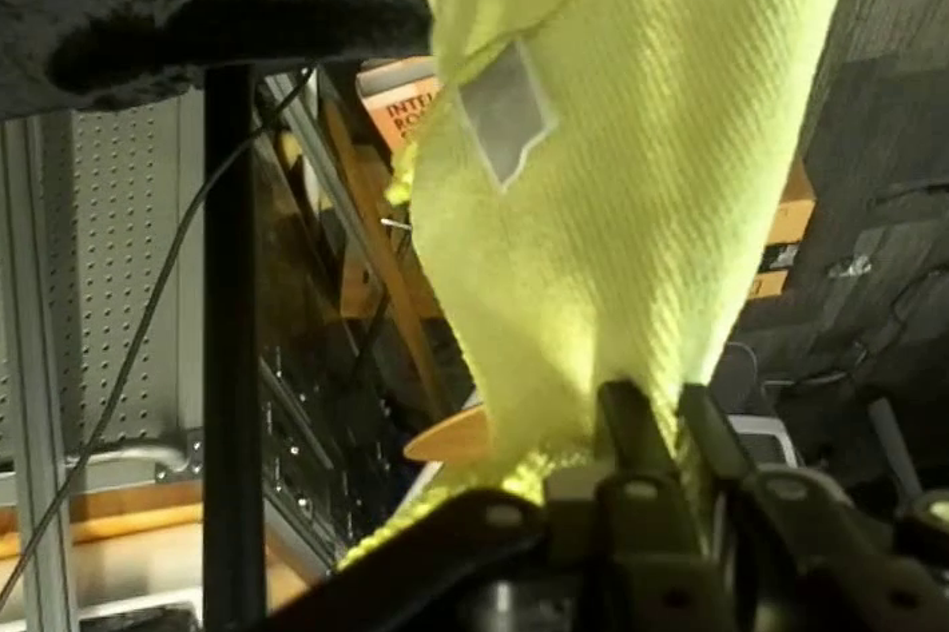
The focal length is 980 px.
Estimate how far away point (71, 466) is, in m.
1.106
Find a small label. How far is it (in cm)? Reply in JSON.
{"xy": [507, 114], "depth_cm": 17.9}
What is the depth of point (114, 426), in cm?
116.2
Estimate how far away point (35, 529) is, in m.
1.026
